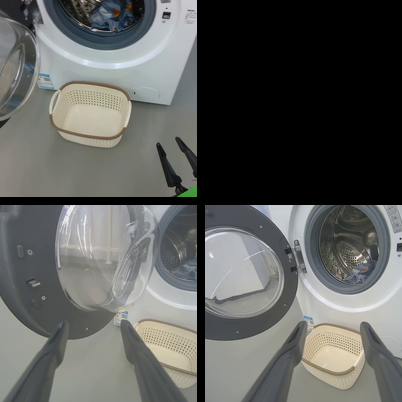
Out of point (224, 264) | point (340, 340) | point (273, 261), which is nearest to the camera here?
point (224, 264)

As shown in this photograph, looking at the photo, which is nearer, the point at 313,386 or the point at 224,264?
the point at 224,264

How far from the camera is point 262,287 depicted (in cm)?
48.0

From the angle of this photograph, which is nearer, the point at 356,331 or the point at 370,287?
the point at 370,287

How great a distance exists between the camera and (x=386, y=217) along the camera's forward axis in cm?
29.6

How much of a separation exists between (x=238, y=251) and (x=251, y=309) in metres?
0.181

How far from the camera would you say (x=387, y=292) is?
14.97 inches

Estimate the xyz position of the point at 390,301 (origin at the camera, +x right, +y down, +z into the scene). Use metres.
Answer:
(0.266, -0.005, 0.374)

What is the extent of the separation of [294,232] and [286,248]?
7.0 cm

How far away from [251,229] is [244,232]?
2.3 centimetres

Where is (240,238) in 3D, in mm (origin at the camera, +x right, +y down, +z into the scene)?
(-174, -181, 407)

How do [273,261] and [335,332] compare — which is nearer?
[273,261]

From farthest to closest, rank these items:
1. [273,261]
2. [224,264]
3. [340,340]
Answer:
1. [340,340]
2. [273,261]
3. [224,264]

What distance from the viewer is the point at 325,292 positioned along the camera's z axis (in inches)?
22.14

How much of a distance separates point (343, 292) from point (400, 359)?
34.4 cm

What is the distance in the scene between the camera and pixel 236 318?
472 millimetres

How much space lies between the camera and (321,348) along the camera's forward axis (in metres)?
0.638

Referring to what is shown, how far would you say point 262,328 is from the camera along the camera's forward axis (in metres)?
0.531

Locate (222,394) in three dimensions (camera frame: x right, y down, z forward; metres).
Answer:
(-0.330, 0.374, 0.600)

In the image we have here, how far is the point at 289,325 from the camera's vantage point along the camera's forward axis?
919 mm

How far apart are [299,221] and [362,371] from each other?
0.590 m

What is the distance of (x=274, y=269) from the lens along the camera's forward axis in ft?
1.607

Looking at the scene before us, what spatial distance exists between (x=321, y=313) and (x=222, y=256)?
412 mm
